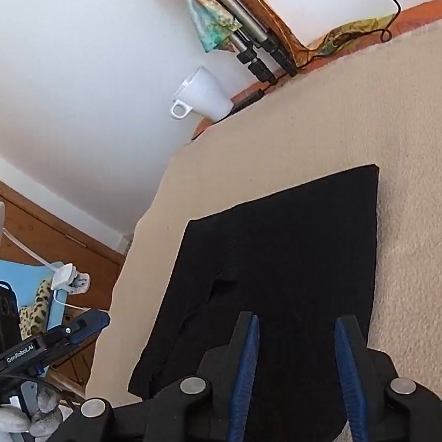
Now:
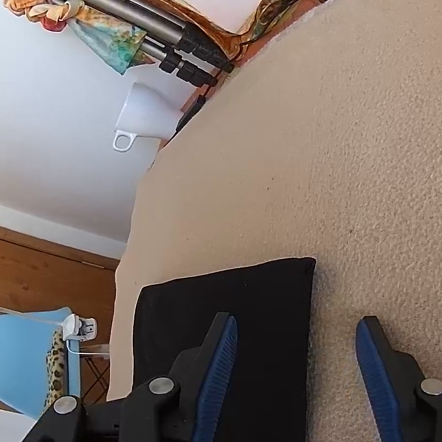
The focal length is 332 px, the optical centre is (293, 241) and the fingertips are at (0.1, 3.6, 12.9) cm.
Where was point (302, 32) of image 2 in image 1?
[363, 59]
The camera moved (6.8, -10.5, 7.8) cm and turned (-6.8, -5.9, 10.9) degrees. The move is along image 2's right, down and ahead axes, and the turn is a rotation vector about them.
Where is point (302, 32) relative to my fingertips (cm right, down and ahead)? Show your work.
Match in image 1: (363, 59)
Lens distortion: too large to triangulate
Depth: about 22.0 cm
Right of the camera: about 0.7 cm
Down from the camera: about -16.2 cm
Offset = (right, down, depth) - fingertips = (0.7, -16.2, 22.0) - (0.1, 3.6, 12.9) = (0.6, -19.8, 9.1) cm
Between the fingers? no
